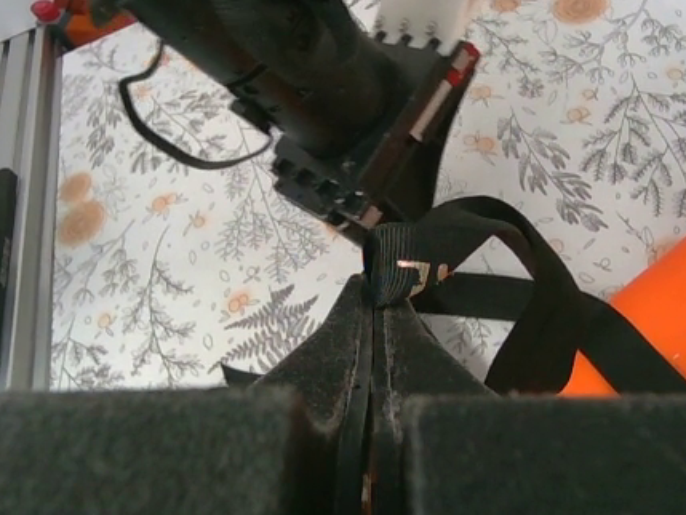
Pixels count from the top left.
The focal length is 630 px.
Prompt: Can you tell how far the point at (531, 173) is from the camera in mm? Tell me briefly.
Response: Close to 380 mm.

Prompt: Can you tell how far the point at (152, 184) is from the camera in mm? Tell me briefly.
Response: Close to 482 mm.

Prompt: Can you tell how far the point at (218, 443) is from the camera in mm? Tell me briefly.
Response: Close to 34 mm.

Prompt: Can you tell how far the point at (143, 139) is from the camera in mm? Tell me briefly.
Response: Close to 514 mm.

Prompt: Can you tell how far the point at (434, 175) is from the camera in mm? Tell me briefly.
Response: Close to 306 mm.

